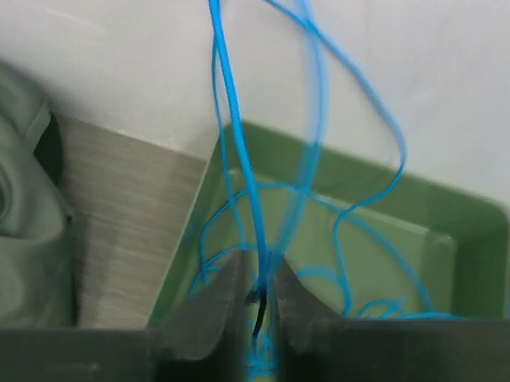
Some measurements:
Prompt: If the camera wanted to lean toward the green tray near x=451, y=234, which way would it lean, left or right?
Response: right

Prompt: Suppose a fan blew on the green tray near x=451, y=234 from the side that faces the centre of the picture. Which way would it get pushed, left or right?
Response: right

